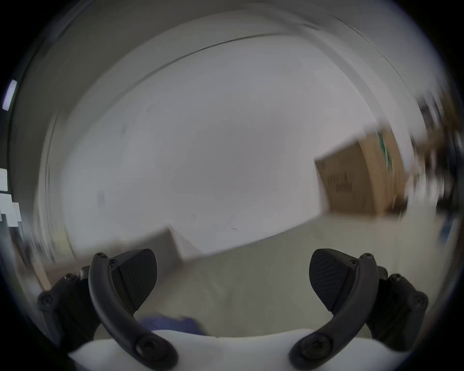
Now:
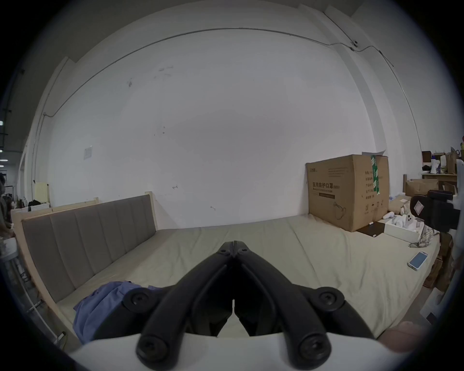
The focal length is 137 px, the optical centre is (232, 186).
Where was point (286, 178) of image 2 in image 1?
[299, 181]
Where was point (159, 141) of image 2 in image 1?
[167, 175]
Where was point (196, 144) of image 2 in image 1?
[203, 170]
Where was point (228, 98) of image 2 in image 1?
[222, 117]
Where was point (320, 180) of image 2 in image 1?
[333, 172]
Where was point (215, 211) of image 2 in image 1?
[237, 231]
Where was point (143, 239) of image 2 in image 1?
[171, 272]
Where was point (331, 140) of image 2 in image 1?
[333, 129]
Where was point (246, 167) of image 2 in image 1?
[257, 180]
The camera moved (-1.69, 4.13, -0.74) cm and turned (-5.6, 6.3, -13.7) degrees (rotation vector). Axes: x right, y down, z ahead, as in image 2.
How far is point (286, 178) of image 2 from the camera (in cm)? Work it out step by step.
In image 1: (299, 181)
Lens distortion: too large to triangulate
Depth by eye ≈ 123.2 cm
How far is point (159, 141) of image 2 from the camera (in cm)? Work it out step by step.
In image 1: (167, 175)
Lens distortion: too large to triangulate
Depth by eye ≈ 117.9 cm
